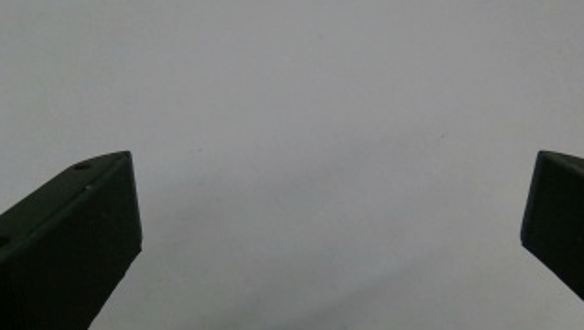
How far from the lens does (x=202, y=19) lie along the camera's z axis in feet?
0.66

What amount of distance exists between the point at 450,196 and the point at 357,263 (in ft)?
0.17

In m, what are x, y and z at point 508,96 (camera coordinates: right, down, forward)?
(0.111, -0.035, 0.203)

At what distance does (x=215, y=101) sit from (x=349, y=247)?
8.3cm

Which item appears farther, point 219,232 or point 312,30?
point 312,30

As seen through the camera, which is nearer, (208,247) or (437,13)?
(208,247)

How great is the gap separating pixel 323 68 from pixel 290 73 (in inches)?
0.69

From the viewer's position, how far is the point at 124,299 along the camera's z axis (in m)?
0.13

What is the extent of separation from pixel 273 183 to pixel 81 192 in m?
0.09

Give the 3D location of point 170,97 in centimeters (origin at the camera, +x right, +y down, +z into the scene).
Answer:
(-5.1, -2.8, 17.2)

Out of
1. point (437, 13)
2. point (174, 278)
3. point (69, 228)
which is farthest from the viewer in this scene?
point (437, 13)

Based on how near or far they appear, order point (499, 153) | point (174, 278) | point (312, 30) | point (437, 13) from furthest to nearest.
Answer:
point (437, 13) → point (312, 30) → point (499, 153) → point (174, 278)

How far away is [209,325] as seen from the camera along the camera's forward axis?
127 millimetres

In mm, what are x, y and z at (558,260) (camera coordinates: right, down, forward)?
(58, 21, 86)

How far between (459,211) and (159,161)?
12.0 centimetres

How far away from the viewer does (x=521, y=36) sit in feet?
0.76

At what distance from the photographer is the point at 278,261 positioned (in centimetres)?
14.1

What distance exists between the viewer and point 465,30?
0.23 meters

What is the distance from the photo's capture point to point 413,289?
0.465 ft

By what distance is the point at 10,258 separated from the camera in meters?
0.06

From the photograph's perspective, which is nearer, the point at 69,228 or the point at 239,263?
the point at 69,228

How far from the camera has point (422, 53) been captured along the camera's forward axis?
0.21m

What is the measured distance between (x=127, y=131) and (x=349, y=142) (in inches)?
3.55
